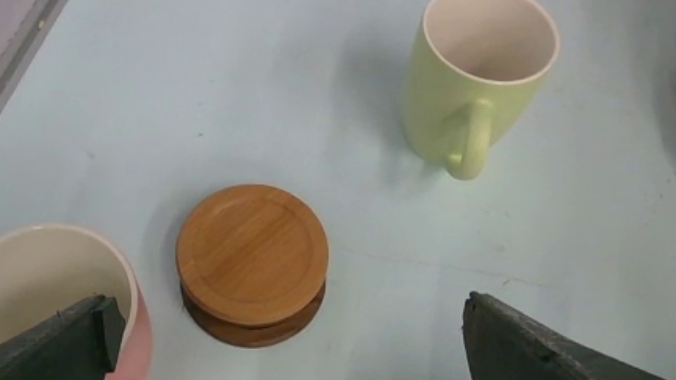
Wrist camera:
Should I tell a person facing the camera to turn to their left from the yellow-green mug seen at (x=487, y=39) to find the pink mug seen at (x=35, y=271)? no
Which side of the pink mug seen at (x=35, y=271) is the yellow-green mug seen at (x=487, y=39) not on, left or right? left
